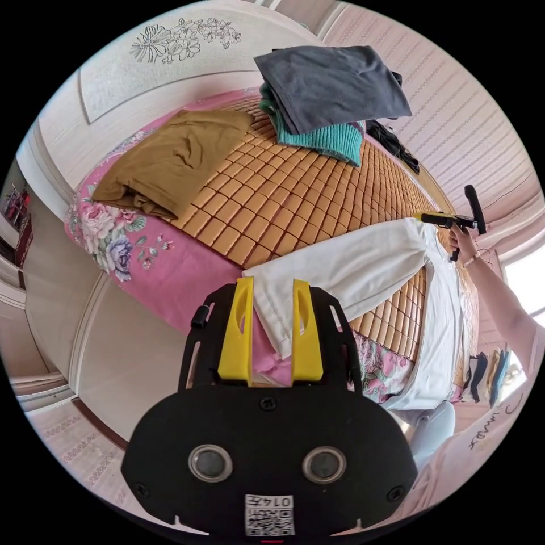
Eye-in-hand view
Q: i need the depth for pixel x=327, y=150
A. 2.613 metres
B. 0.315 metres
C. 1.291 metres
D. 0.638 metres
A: B.
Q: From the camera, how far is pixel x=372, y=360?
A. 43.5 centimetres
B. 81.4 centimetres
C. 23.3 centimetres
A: C.
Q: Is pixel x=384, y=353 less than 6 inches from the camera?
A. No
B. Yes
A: A.
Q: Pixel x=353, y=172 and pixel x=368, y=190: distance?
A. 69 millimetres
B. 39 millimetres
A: A.
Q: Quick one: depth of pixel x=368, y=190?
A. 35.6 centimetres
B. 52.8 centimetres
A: A.
